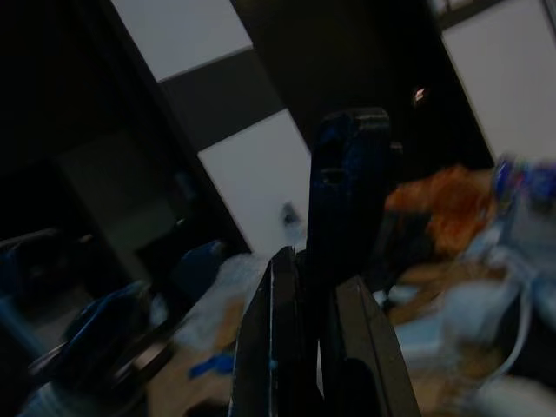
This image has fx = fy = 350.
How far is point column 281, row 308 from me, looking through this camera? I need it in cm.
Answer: ~7.6 cm.
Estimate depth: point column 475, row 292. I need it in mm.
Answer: ~269 mm.
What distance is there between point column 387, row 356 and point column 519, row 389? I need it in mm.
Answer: ~187 mm.
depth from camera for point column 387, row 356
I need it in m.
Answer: ~0.067 m.
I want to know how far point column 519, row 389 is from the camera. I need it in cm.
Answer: ~19.6 cm.
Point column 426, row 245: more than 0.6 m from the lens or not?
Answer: No.
